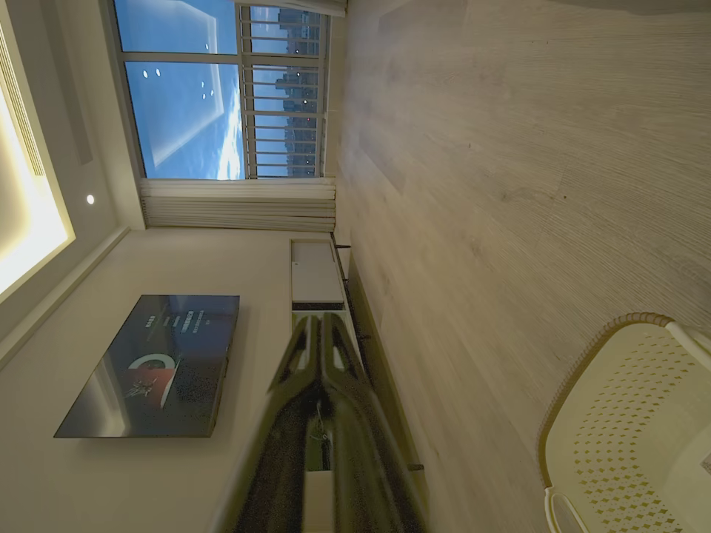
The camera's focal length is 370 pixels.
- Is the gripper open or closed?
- Closed, or nearly so
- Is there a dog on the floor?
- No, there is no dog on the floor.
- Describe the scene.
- This is a sideways view of a bright room with a light wood-look floor, a wall-mounted television and a low cabinet beneath it. A pale perforated basket sits on the floor, and large windows with a railing outside show a blue sky. A dark gripper reaches into the view.
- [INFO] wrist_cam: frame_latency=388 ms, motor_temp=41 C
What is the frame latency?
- 388 ms
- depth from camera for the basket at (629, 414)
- Roughly 0.50 meters.
